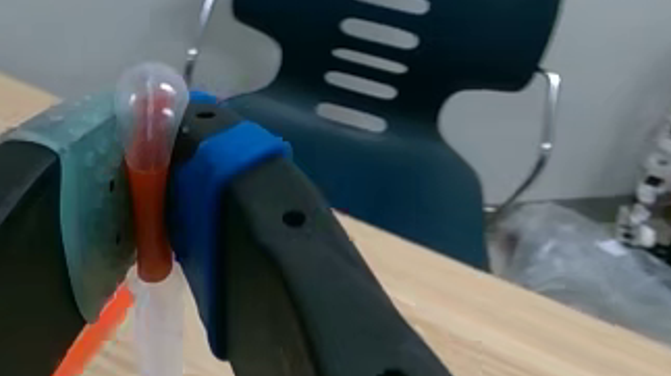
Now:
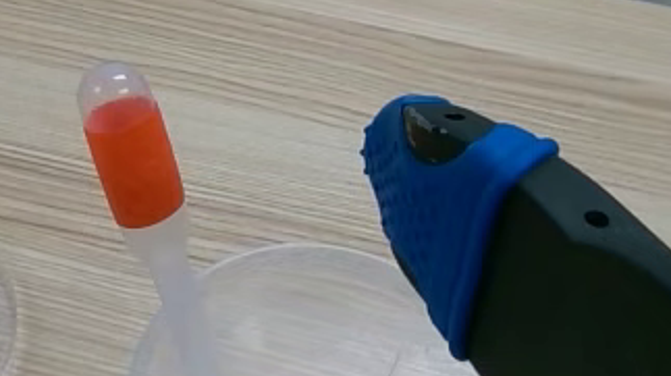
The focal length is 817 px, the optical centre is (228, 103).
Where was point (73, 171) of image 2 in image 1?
out of view
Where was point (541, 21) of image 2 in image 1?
out of view
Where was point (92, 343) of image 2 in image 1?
out of view
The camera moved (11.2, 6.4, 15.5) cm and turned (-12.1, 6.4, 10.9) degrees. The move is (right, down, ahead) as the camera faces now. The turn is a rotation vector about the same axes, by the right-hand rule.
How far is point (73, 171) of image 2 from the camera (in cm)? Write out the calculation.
Match in image 1: out of view, so can't triangulate
Depth by eye ≈ 30.9 cm
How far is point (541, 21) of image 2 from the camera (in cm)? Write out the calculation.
Match in image 1: out of view, so can't triangulate
Depth by eye ≈ 41.1 cm
